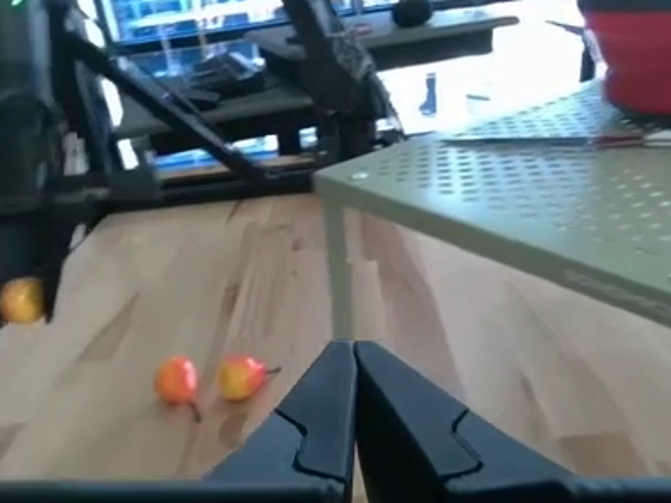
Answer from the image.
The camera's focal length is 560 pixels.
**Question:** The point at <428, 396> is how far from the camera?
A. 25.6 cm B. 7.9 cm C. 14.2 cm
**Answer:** B. 7.9 cm

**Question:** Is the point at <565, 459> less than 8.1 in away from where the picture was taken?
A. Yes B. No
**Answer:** B. No

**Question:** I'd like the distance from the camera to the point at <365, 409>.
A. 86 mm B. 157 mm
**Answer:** A. 86 mm

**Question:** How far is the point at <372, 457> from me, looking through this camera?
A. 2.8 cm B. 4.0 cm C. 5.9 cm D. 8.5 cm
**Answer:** D. 8.5 cm

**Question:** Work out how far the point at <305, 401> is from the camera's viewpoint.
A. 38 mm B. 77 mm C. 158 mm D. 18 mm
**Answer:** B. 77 mm

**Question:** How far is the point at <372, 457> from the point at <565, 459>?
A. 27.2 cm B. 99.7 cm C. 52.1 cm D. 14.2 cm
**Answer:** A. 27.2 cm

